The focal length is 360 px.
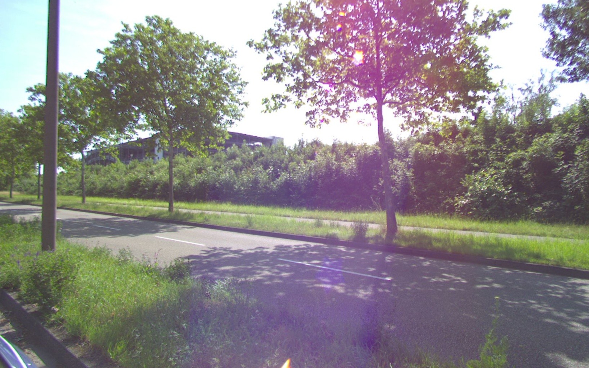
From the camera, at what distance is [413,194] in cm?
2260

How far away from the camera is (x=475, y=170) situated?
911 inches

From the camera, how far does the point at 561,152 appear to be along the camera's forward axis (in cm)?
1826

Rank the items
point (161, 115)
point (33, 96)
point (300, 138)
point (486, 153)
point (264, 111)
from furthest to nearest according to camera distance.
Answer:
point (300, 138)
point (33, 96)
point (486, 153)
point (161, 115)
point (264, 111)

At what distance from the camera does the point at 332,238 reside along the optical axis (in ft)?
36.8

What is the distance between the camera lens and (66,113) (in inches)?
1190

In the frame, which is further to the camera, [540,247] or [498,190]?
[498,190]

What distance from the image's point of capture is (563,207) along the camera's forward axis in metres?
16.9

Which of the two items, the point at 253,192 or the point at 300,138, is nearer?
the point at 253,192

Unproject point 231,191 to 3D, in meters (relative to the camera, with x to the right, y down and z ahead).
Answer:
(-6.18, 0.70, 35.58)

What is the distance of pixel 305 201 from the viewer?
27555 mm

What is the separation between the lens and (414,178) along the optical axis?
24568 mm

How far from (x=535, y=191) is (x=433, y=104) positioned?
393 inches

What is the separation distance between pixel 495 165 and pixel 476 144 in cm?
473

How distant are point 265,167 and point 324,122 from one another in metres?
22.9

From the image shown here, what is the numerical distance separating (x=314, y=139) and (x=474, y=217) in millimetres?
21161

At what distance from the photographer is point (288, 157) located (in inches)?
1343

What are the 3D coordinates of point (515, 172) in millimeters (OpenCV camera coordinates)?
(12629, -612, 20075)

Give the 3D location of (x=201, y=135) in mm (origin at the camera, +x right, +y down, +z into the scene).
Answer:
(-4899, -2461, 19064)

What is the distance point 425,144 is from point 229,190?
1883 cm

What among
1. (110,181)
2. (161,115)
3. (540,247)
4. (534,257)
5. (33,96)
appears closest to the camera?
(534,257)

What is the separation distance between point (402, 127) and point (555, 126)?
43.7ft

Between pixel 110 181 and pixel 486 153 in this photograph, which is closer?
pixel 486 153
